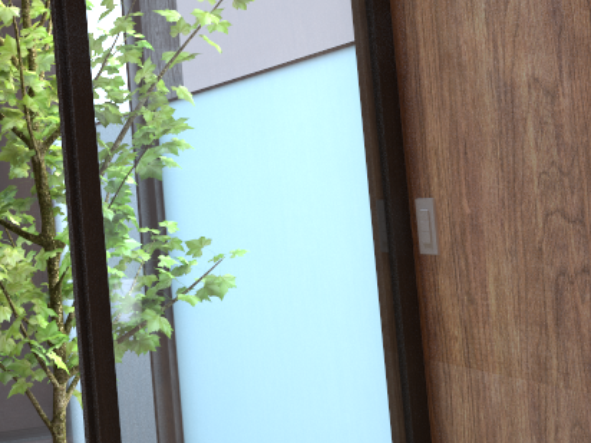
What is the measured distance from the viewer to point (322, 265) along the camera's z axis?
2.91 m

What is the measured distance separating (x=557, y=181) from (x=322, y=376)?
2.51 feet

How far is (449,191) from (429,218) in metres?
0.11

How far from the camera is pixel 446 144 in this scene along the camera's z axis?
9.15 ft

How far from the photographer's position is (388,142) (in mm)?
2954

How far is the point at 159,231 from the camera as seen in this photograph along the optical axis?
2.76 m

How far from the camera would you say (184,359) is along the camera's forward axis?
2785mm

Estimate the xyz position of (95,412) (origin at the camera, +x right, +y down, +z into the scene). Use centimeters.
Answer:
(-43, 41, 271)

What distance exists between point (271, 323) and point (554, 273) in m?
0.67

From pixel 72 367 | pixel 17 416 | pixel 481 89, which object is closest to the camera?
pixel 481 89

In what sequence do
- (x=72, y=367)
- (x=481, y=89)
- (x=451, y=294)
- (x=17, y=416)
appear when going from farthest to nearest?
(x=17, y=416) > (x=72, y=367) > (x=451, y=294) > (x=481, y=89)

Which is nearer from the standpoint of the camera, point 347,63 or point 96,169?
point 96,169

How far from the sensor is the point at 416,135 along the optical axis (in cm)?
291

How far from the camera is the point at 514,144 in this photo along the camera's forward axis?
8.37 feet

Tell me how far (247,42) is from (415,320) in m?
0.74

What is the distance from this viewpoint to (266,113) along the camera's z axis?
286cm

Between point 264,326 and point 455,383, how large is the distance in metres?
0.43

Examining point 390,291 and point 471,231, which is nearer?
point 471,231

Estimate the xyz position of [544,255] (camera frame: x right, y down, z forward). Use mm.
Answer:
(468, 62, 2497)

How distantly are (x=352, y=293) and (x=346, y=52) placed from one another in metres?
0.55

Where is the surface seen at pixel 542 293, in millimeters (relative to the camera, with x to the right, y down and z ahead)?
(468, 134, 2515)

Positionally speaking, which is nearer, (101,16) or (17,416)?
(101,16)

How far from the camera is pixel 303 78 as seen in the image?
2894 mm
